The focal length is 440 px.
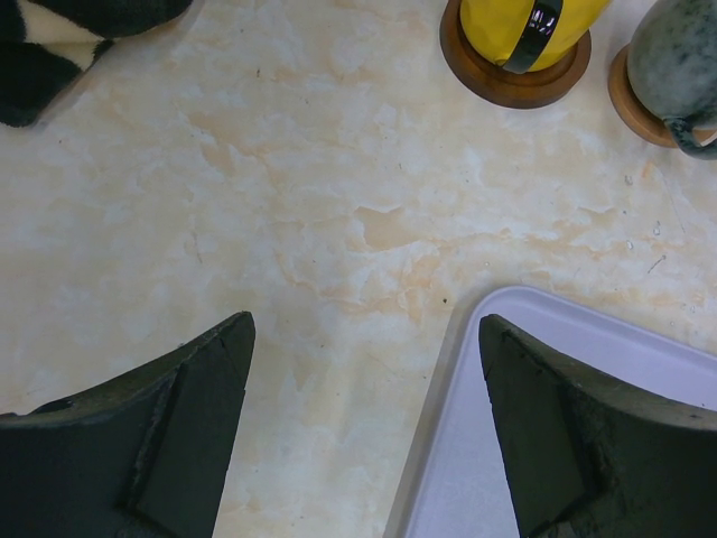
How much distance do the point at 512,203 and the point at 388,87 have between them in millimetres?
115

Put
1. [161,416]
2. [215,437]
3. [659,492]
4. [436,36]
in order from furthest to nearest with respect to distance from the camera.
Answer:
1. [436,36]
2. [215,437]
3. [161,416]
4. [659,492]

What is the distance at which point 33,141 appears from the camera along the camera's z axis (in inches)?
10.34

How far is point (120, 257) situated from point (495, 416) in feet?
0.74

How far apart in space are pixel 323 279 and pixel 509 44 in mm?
186

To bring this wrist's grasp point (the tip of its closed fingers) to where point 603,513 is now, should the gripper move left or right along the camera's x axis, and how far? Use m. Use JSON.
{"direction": "right", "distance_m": 0.040}

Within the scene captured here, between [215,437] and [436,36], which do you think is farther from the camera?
[436,36]

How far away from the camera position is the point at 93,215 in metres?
0.26

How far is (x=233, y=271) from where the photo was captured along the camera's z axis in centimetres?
25.8

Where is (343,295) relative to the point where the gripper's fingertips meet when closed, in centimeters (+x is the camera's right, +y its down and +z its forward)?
(-1.3, -0.4, 11.3)

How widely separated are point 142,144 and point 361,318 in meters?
0.17

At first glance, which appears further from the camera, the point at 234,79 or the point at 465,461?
the point at 234,79

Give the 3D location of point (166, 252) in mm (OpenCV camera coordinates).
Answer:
(-117, -10, 256)

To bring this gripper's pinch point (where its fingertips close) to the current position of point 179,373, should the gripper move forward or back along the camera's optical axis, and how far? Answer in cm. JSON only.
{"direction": "back", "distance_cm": 5.5}

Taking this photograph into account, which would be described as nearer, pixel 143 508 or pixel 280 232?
pixel 143 508

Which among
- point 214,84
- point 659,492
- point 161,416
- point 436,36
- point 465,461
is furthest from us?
point 436,36

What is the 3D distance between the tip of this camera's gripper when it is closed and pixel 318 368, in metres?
0.11

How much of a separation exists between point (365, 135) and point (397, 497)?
0.722 ft

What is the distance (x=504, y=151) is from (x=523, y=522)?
0.797 feet

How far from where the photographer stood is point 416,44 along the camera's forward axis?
12.14 inches

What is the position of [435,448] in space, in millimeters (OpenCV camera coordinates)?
(40, 101, 245)

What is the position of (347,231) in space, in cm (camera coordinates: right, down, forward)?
(-1.0, -2.4, 27.2)

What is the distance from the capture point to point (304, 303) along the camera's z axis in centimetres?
25.9

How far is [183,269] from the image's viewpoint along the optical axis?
255mm

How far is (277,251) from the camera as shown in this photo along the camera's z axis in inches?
10.39

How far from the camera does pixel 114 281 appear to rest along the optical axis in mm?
250

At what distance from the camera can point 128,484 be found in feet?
0.24
